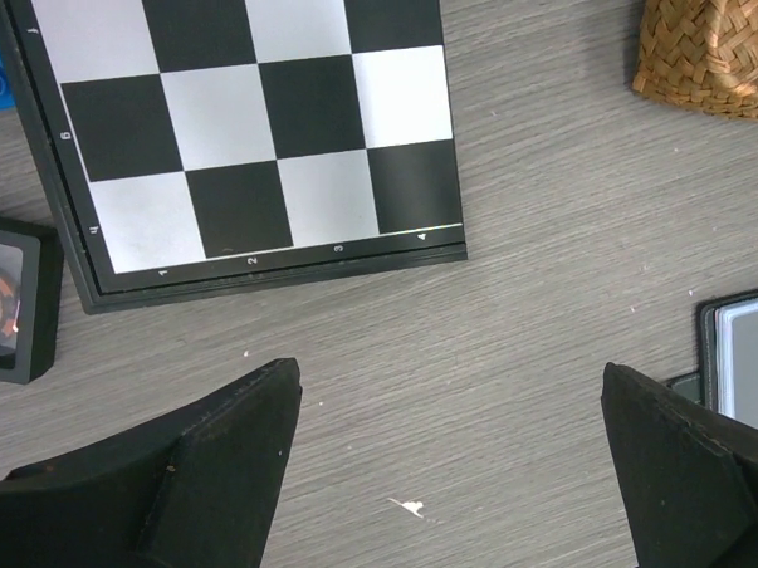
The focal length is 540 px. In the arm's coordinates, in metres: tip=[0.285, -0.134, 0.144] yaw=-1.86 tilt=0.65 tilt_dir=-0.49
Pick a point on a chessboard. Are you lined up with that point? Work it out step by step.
Chessboard: pixel (238, 120)
Going straight down, the gripper lands at: (412, 278)
Gap right in the image ~ -0.069 m
Gap up in the image ~ 0.072 m
Image right, in the arm's axes = (cos(yaw), sin(yaw)) = (cos(-1.86), sin(-1.86)) = (-0.285, -0.958)
Image up, in the arm's axes = (-sin(yaw), cos(yaw)) = (0.958, -0.285)
Move = gap right * image right + gap up * image up = -0.069 * (-0.285, -0.958) + 0.072 * (0.958, -0.285) = (0.089, 0.046) m
New position = tip + move = (0.285, -0.134) + (0.089, 0.046) = (0.374, -0.088) m
Distance to move = sqrt(0.089**2 + 0.046**2) = 0.100 m
Lined up (within 0.02 m)? 0.100 >= 0.02, so no
